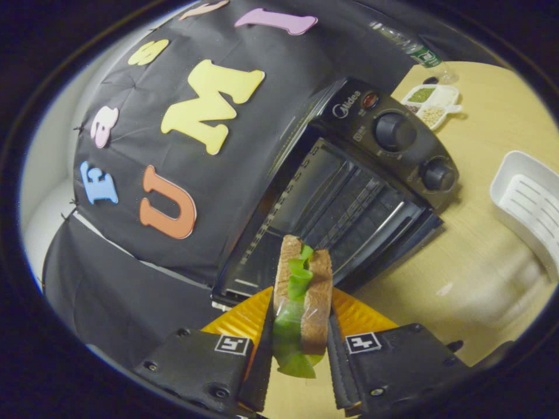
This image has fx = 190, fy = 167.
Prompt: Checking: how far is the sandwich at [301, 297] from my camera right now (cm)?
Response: Approximately 10.5 centimetres

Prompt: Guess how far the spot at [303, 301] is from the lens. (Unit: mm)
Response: Approximately 103 millimetres

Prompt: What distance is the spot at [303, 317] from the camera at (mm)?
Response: Approximately 94 millimetres

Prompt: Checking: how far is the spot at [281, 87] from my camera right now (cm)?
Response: Approximately 42.6 centimetres

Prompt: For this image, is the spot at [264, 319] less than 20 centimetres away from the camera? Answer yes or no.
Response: Yes

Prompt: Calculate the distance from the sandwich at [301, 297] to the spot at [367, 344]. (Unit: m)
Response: Approximately 0.057 metres

